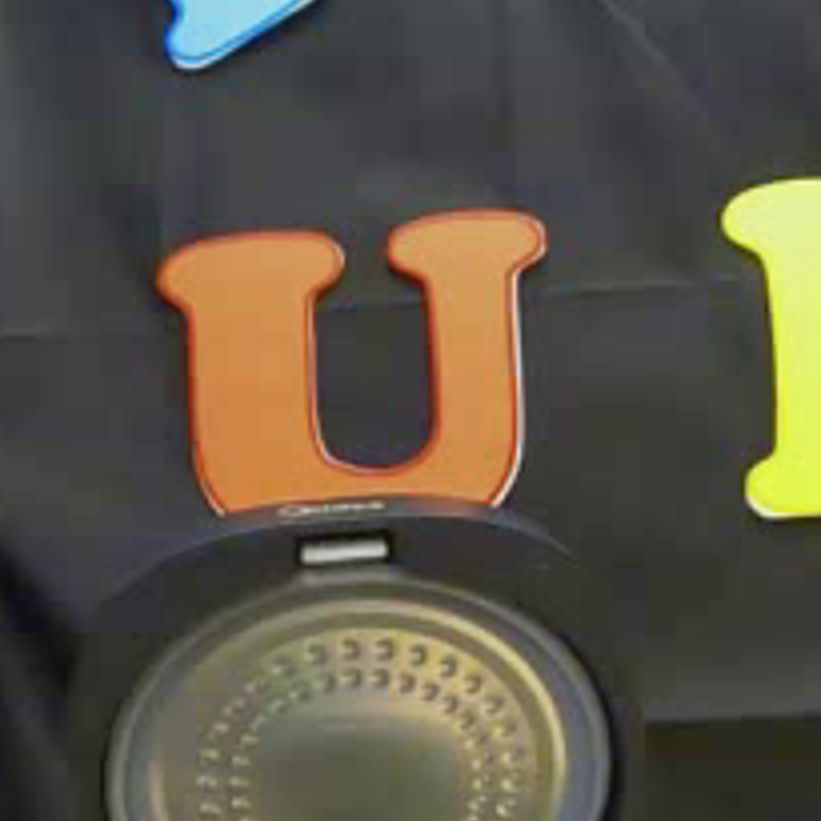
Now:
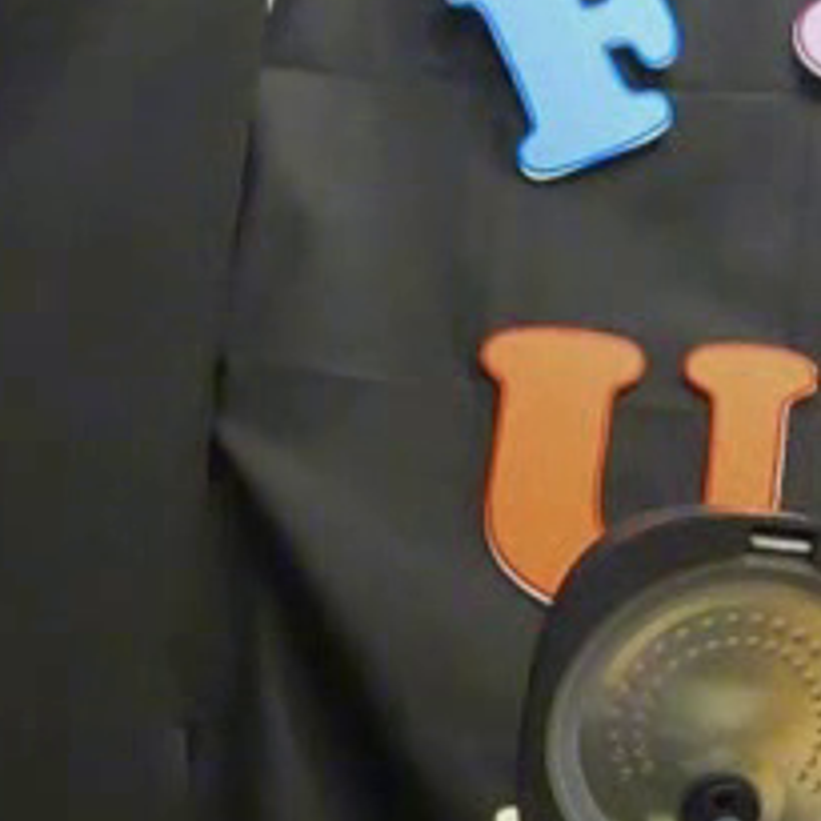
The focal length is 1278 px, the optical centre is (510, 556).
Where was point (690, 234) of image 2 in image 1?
[376, 97]
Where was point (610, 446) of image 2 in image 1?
[319, 360]
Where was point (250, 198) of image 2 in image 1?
out of view
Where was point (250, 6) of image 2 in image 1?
out of view
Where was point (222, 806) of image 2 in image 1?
out of view
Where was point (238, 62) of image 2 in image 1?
out of view
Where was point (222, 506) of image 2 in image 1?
out of view
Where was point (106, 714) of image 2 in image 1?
out of view
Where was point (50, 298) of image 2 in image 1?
out of view
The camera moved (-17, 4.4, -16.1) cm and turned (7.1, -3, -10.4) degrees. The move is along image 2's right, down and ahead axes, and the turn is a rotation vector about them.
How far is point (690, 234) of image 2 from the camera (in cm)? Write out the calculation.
Match in image 1: (376, 97)
Lens distortion: too large to triangulate
Estimated depth ≈ 119.6 cm
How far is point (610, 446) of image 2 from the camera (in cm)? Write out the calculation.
Match in image 1: (319, 360)
Lens distortion: too large to triangulate
Estimated depth ≈ 118.4 cm
